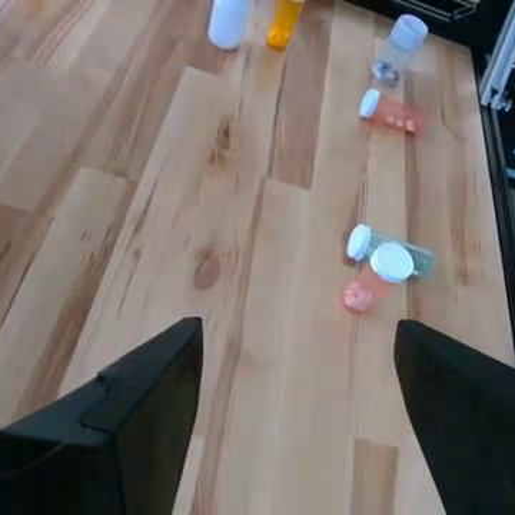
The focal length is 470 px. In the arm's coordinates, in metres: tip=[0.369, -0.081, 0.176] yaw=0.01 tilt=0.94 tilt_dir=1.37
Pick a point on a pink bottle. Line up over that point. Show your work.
Pink bottle: pixel (385, 272)
Going straight down, the gripper lands at: (196, 464)
Error right in the picture ≈ 0.104 m
Error up in the picture ≈ 0.108 m
Picture right, in the arm's axes = (cos(yaw), sin(yaw)) = (cos(0.01), sin(0.01)) = (1.000, 0.010)
Picture up, in the arm's axes = (-sin(yaw), cos(yaw)) = (-0.010, 1.000)
Move = error right × picture right + error up × picture up = 0.104 × (1.000, 0.010) + 0.108 × (-0.010, 1.000) = (0.103, 0.109) m
Goal = tip + move = (0.369, -0.081) + (0.103, 0.109) = (0.472, 0.028) m
Length of the move = √(0.103² + 0.109²) = 0.150 m
Lined up before the move (within 0.02 m)? 0.150 ≥ 0.02, so no
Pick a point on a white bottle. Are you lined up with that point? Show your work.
White bottle: pixel (221, 33)
Going straight down, the gripper lands at: (196, 464)
Error right in the picture ≈ -0.009 m, after correcting for the viewing angle (in raw pixels, the point is right of the landing spot)
Error up in the picture ≈ 0.370 m
Picture right, in the arm's axes = (cos(yaw), sin(yaw)) = (cos(0.01), sin(0.01)) = (1.000, 0.010)
Picture up, in the arm's axes = (-sin(yaw), cos(yaw)) = (-0.010, 1.000)
Move = error right × picture right + error up × picture up = -0.009 × (1.000, 0.010) + 0.370 × (-0.010, 1.000) = (-0.013, 0.370) m
Goal = tip + move = (0.369, -0.081) + (-0.013, 0.370) = (0.356, 0.289) m
Length of the move = √((-0.013)² + 0.370²) = 0.370 m
Lined up (within 0.02 m)? 0.370 ≥ 0.02, so no
